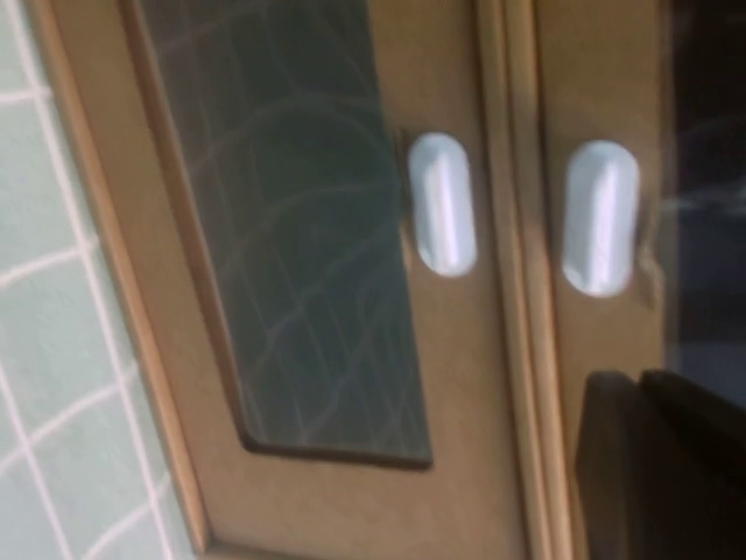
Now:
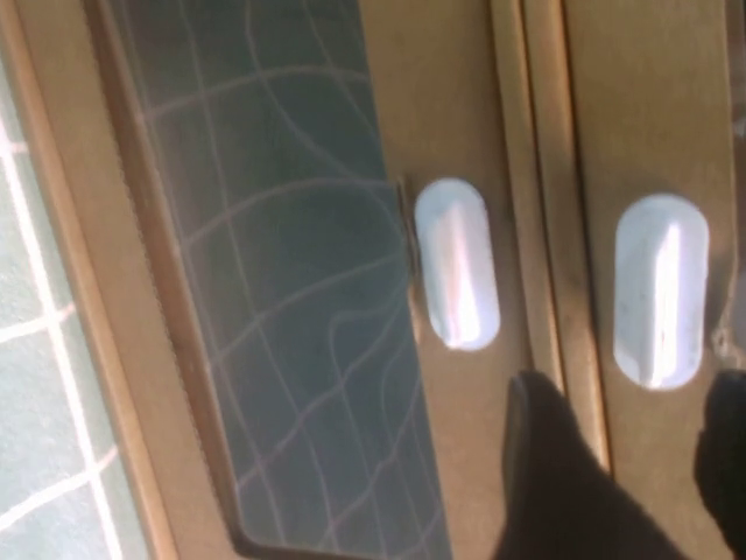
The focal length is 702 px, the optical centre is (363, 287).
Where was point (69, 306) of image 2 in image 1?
[94, 236]
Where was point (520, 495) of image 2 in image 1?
on the gripper
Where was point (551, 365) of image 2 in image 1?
[515, 286]
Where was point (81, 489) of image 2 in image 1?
[112, 397]
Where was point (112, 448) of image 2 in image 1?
[132, 362]
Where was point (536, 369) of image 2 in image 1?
[504, 290]
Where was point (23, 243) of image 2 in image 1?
[57, 182]
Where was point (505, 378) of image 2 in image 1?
[478, 298]
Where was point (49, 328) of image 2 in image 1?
[82, 257]
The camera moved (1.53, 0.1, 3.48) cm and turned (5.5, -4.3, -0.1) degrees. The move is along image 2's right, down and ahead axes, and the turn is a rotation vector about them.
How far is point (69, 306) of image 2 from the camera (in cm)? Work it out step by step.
Match in image 1: (94, 236)
Lens distortion: small
With the camera's turn undone = (94, 236) rotated by (-5.5, 4.3, 0.1) degrees = (153, 304)
Shift in x = 153 - 69 = 84 px
Pixels from centre = 153 - 363 = -210 px
Depth = (focal length · move right - pixels from centre · move ahead) / shift = (702 · 1.53 - (-210) · 3.48) / 84 = (1074.06 - (-730.8)) / 84 = 1804.86 / 84 = 21.5 cm
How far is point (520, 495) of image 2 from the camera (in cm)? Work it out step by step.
Match in image 1: it moves with the camera, so can't triangulate
Depth ≈ 7.2 cm
